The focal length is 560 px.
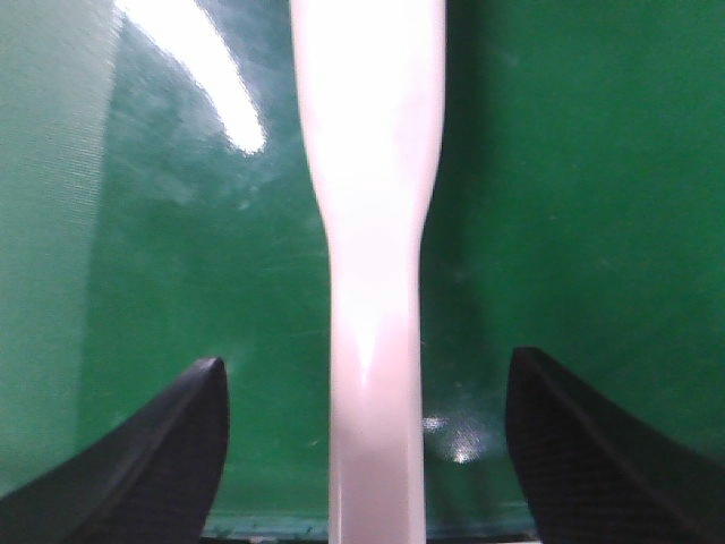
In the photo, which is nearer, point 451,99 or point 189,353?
point 451,99

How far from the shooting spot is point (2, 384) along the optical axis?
0.232m

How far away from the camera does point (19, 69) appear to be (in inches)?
8.19

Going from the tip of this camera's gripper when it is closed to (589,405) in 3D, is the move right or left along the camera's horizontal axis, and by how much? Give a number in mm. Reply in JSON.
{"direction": "right", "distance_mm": 40}

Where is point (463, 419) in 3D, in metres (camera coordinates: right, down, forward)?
(0.040, 0.066, 0.222)

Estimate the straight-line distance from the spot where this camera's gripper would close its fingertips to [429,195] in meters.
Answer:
0.054

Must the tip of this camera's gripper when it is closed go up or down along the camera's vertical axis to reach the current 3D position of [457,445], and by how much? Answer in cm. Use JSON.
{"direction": "down", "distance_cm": 4.7}

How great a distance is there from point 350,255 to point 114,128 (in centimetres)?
11.9

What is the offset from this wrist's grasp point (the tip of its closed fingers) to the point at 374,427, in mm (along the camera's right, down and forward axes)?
(3, 14, 22)

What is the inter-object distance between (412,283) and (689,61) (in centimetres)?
13.0

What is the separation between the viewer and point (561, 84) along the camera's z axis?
196mm

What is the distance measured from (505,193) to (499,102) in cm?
3.2

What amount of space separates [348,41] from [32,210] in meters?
0.151

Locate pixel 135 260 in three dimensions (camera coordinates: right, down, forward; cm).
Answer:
(-8.8, 0.3, 21.9)

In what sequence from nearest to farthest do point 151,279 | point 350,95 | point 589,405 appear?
point 589,405 < point 350,95 < point 151,279

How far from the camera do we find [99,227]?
0.217 m

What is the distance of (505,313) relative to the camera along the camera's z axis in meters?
0.212

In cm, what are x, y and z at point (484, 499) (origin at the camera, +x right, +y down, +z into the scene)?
(4.8, 9.8, 22.5)

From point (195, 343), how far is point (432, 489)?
4.38 inches

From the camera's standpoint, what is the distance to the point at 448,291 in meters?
0.212

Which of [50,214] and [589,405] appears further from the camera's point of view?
[50,214]

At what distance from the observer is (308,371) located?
0.222 metres

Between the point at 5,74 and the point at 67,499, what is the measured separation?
19.5cm

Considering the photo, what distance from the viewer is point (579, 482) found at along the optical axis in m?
0.092

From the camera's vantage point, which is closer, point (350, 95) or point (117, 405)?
point (350, 95)

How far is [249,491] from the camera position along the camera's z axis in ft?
0.752

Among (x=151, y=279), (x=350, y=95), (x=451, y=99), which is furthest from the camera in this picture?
(x=151, y=279)
